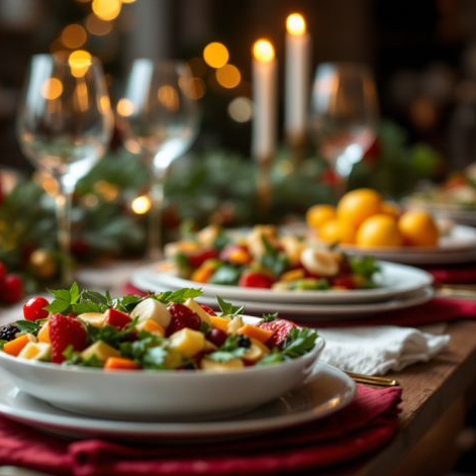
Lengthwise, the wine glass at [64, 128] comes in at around 25.0 cm.
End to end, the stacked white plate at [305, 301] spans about 28.4 cm.
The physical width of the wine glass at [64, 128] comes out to 10.4 cm.
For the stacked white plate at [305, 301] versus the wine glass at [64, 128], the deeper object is the wine glass.
